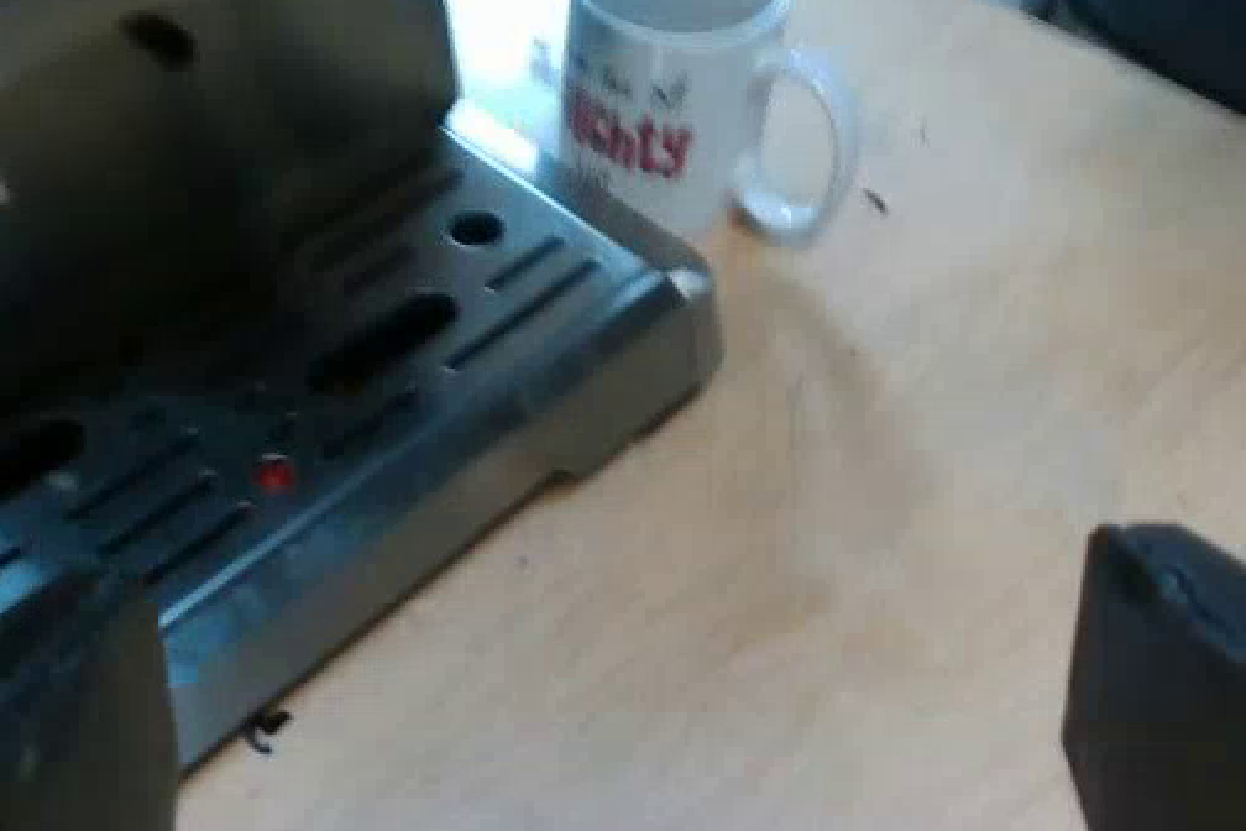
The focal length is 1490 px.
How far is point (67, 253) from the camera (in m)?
0.437
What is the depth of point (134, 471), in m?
0.414
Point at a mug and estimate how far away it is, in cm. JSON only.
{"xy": [678, 58], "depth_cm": 51.3}
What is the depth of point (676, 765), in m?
0.422
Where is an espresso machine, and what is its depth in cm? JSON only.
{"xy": [194, 330], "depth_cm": 45.4}
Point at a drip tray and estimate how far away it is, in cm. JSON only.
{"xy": [473, 347], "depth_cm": 45.3}
